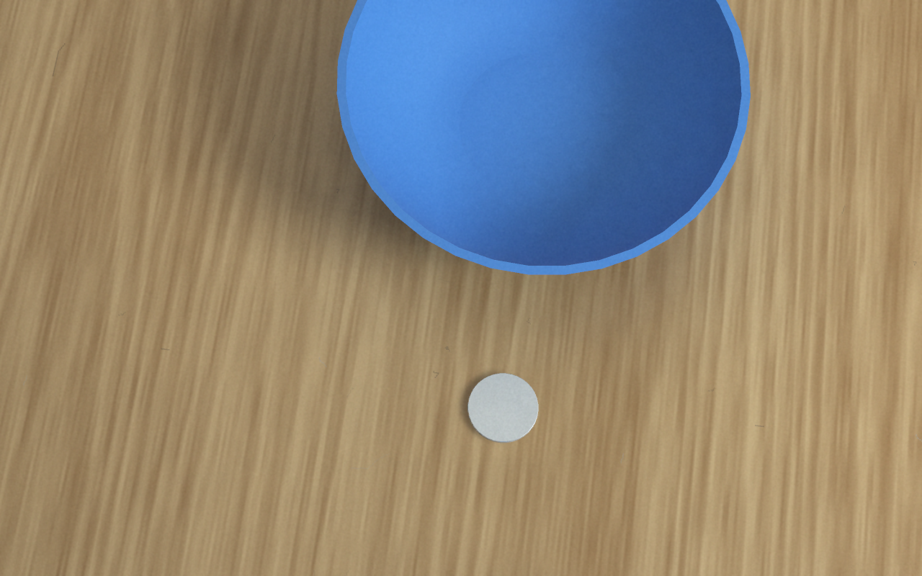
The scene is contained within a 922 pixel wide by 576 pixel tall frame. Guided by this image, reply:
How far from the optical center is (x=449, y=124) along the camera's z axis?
1.853 ft

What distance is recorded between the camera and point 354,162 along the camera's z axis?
0.56 m

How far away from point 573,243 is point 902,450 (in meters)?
0.13

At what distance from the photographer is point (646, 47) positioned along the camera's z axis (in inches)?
22.27

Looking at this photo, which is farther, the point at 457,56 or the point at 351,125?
the point at 457,56

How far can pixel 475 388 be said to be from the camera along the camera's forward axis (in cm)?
53.8

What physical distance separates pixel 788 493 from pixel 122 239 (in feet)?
0.80

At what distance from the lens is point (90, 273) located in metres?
0.55

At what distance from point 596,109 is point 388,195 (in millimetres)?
94

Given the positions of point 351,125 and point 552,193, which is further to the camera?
point 552,193

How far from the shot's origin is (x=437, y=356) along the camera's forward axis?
1.783ft

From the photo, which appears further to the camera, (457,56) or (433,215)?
(457,56)

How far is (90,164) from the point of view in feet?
1.85

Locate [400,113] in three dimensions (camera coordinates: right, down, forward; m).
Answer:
(-0.021, -0.061, 0.555)

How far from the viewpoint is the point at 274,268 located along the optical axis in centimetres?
55.3

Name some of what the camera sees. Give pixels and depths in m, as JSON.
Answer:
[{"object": "bowl", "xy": [544, 122], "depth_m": 0.566}]

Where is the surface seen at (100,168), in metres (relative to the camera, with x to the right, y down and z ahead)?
(-0.127, -0.042, 0.563)

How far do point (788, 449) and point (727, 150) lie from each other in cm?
10.2
